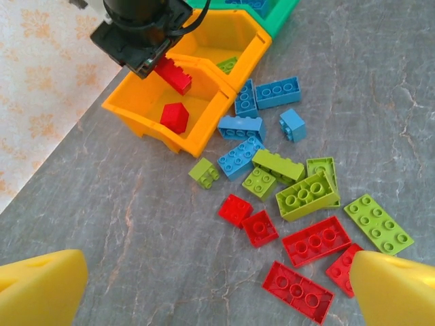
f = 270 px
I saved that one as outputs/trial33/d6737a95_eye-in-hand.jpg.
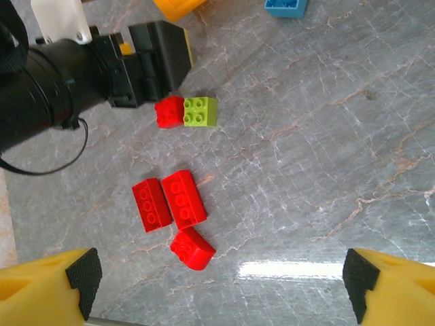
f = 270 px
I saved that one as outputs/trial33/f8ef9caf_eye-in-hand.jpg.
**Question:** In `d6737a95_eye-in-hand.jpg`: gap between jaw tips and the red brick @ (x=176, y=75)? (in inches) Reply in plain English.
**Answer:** I'd put it at 11.0 inches.

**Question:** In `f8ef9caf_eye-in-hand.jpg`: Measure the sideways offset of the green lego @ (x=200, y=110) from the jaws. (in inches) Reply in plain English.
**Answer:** It comes to 0.9 inches left.

